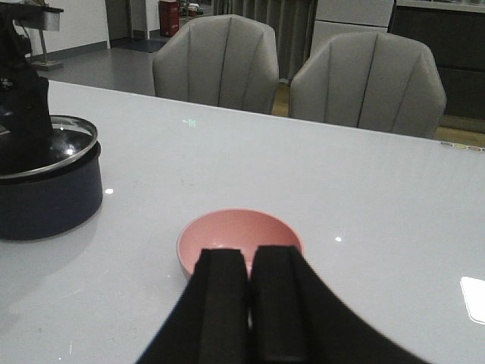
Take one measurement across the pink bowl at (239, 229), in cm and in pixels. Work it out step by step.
Physical size ~ 13.6 cm
Edge pixels: (176, 245), (299, 237)
Size in pixels = sqrt((299 - 176)**2 + (245 - 237)**2) = 123 px
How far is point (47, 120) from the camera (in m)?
0.469
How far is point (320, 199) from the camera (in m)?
0.605
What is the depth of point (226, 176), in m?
0.653
